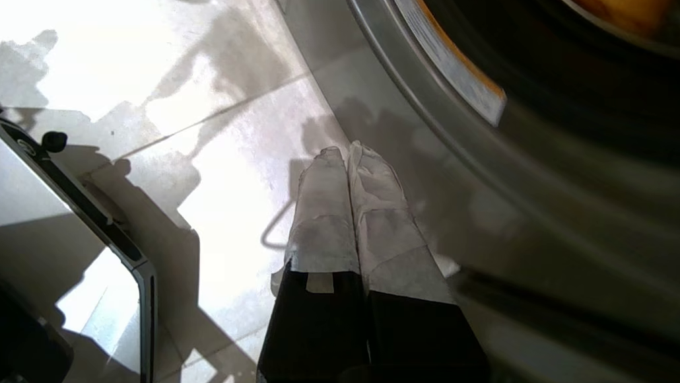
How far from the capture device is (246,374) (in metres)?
0.683

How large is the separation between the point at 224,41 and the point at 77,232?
388mm

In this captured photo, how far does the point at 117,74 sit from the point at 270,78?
0.779 feet

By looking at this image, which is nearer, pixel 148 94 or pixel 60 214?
pixel 60 214

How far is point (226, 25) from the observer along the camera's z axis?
0.667 m

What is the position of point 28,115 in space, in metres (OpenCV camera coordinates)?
(-0.476, -0.116, 0.617)

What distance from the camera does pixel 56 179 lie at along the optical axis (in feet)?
1.361

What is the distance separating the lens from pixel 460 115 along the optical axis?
393 millimetres

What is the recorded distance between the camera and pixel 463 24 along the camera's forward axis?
1.183 feet

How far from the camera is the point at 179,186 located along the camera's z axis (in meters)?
0.662

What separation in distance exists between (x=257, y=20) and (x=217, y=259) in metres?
0.388

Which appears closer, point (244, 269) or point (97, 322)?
point (97, 322)

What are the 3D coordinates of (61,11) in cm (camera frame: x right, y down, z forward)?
(-42.8, -27.7, 62.0)

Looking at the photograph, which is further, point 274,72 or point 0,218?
point 274,72

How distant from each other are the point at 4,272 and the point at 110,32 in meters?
0.393

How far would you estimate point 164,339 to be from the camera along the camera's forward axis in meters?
0.664

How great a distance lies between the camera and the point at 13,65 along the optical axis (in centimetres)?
61.0

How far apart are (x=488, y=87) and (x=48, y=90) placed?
63.0 centimetres

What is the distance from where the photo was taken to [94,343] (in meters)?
0.441

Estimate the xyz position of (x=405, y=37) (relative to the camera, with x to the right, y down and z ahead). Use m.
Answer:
(0.062, -0.145, 0.403)

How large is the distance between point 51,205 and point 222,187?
28.7 centimetres
